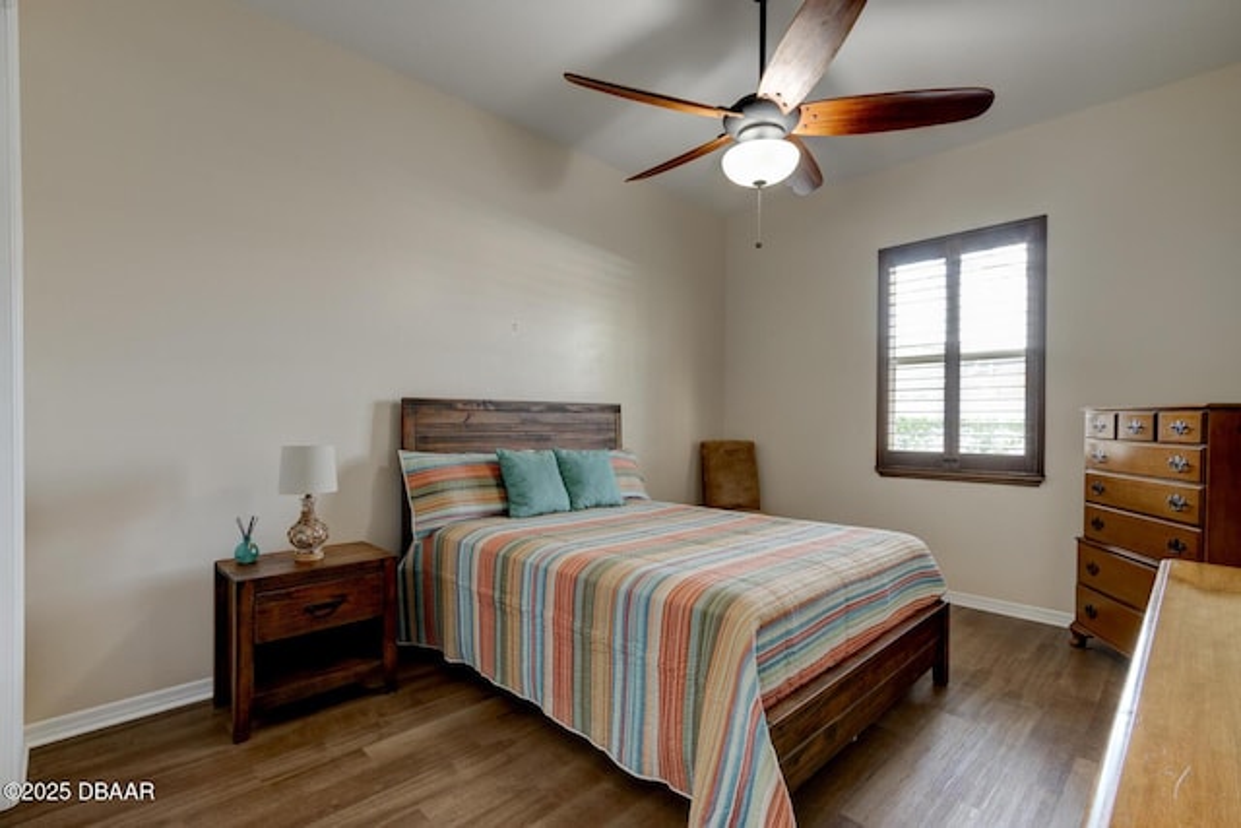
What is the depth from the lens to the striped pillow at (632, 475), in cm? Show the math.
Edge pixels: (621, 449), (636, 499)
Real size parallel to the image plane ≈ 32.5 cm
Size in the image = √((636 - 621)² + (499 - 449)²) = 52 px
Focal length ≈ 590 px
Depth = focal length · real size / size in the image = 590 · 32.5 / 52 = 368.8 cm
